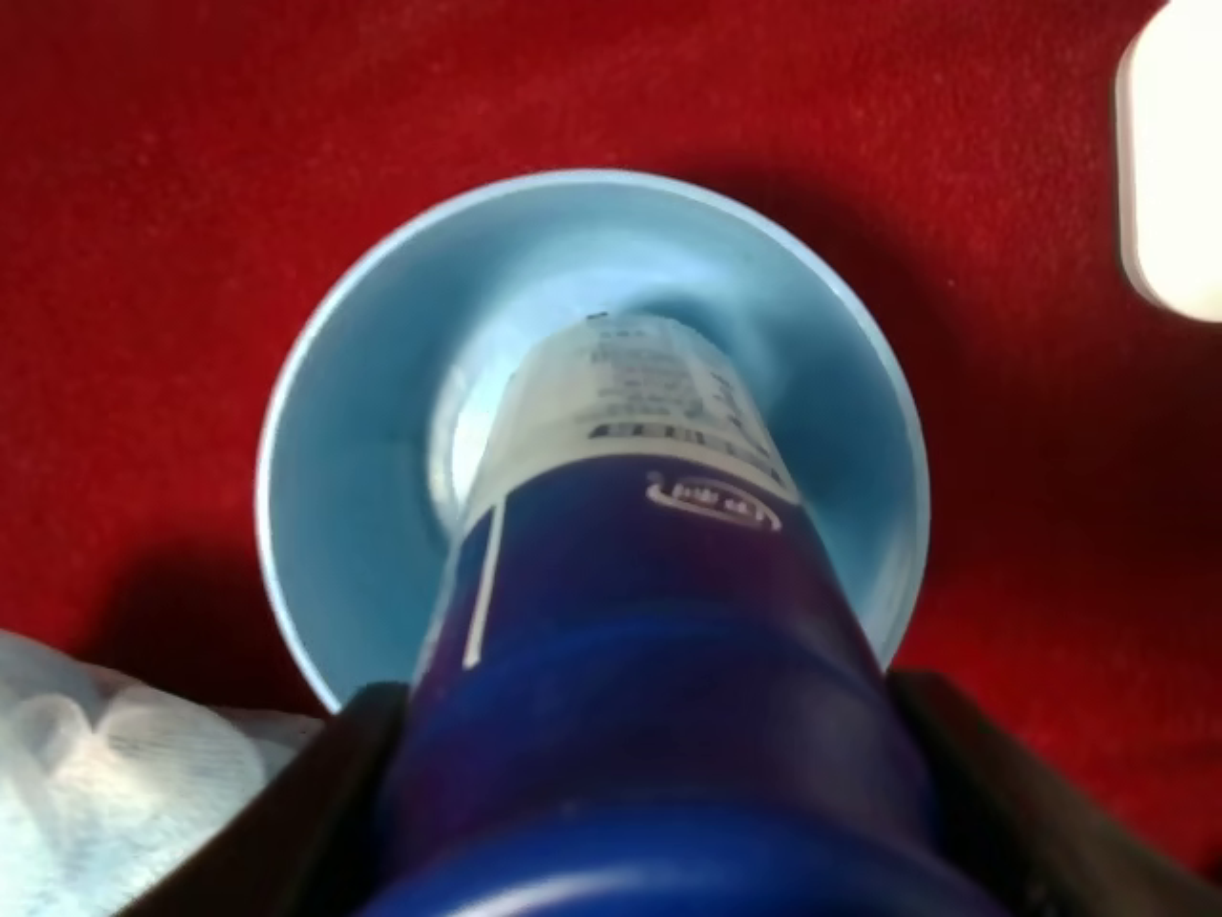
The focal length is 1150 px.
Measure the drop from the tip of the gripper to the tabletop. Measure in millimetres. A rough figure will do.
Approximately 126 millimetres

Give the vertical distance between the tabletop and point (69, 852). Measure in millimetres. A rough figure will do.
Approximately 82 millimetres

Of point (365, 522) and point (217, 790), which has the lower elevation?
Point (365, 522)

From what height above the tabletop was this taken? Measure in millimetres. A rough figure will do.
Approximately 243 millimetres

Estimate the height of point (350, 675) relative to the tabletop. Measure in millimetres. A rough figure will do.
Approximately 52 millimetres

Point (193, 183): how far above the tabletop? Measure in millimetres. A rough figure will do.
Approximately 0 millimetres

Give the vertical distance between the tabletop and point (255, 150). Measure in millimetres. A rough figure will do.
Approximately 0 millimetres

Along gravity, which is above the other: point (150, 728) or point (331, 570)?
Point (150, 728)

